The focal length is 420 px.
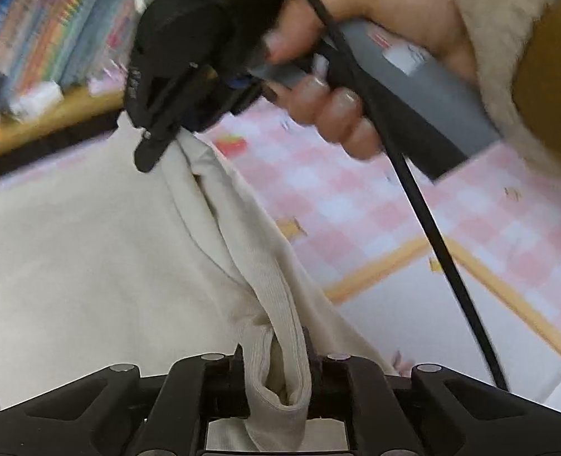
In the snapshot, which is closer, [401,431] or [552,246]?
[401,431]

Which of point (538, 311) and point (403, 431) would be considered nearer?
point (403, 431)

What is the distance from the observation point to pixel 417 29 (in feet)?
0.525

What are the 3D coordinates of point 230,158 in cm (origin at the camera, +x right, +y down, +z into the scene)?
(-4.6, -6.4, 37.9)

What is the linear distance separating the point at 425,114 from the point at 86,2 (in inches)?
17.72

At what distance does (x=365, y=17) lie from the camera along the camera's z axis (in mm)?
166

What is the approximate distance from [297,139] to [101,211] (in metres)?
0.200

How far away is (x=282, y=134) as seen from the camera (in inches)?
16.00

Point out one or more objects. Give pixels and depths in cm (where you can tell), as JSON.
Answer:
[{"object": "black cable", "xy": [440, 255]}, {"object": "cream garment", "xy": [73, 255], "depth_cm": 26.6}, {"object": "pink checked tablecloth", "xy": [335, 199], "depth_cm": 32.6}]

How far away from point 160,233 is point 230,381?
0.187 metres

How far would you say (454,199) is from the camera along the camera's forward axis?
0.319 m

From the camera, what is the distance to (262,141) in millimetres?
399

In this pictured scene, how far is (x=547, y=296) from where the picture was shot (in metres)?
0.239

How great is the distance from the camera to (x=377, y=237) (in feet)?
0.959

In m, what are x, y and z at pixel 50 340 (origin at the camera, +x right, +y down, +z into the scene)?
(-0.138, 0.067, 0.216)

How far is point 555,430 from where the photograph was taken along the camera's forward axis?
5.8 centimetres

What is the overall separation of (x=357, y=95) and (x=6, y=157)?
437mm

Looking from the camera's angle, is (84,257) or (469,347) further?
(84,257)
